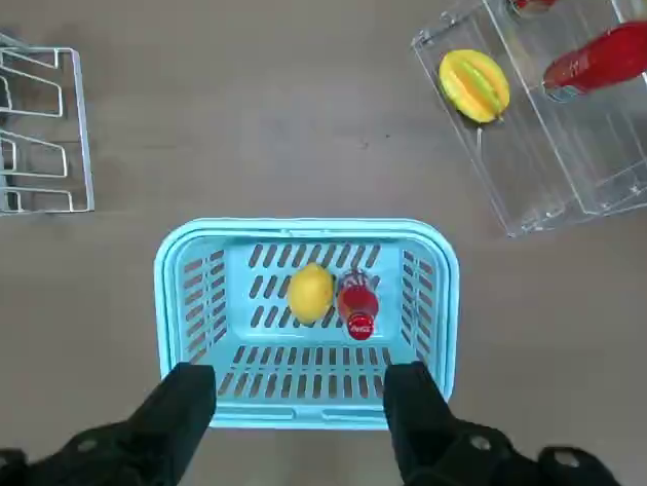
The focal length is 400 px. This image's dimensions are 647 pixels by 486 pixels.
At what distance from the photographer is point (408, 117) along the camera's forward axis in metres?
0.563

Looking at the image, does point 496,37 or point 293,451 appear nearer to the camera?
point 496,37

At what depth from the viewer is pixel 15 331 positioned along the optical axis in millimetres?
627

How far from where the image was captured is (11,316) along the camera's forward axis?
2.046ft

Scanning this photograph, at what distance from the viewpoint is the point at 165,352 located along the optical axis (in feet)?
1.409

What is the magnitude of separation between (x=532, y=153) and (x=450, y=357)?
32.8cm

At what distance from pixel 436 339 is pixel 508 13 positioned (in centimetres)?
38.4

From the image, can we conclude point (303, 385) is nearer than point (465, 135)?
Yes

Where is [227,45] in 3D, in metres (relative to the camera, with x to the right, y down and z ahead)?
(-0.135, -0.277, 0.558)

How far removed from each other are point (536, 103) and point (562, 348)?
1.217 feet

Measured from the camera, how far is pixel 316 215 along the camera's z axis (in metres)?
0.587

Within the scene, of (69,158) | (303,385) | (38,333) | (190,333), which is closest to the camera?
(190,333)

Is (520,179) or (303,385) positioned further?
(520,179)

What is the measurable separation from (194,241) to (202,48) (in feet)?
0.990

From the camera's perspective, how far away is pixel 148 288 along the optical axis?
0.611 meters

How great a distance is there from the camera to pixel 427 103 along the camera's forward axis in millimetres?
559

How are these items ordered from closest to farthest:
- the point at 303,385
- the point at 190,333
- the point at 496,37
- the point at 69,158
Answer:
the point at 190,333, the point at 303,385, the point at 496,37, the point at 69,158

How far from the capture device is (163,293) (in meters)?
0.422

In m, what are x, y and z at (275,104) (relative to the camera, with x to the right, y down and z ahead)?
(-0.068, -0.197, 0.567)

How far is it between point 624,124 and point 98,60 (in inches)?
29.60

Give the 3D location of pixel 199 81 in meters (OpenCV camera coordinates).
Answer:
(-0.176, -0.230, 0.566)

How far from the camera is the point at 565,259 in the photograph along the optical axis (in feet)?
1.917

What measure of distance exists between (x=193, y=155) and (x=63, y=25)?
25.4 cm
